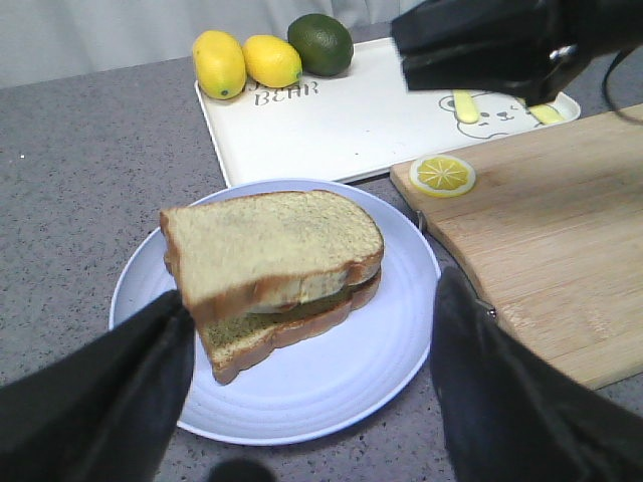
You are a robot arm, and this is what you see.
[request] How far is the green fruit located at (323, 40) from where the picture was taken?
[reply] 57.8 cm, roughly.
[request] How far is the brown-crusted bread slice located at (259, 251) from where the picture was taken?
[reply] 32.2 cm, roughly.
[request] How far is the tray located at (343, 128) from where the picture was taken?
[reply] 53.1 cm, roughly.
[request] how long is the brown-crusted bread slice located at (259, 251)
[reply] 14.4 cm.
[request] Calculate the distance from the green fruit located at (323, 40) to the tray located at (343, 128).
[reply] It comes to 12.2 cm.
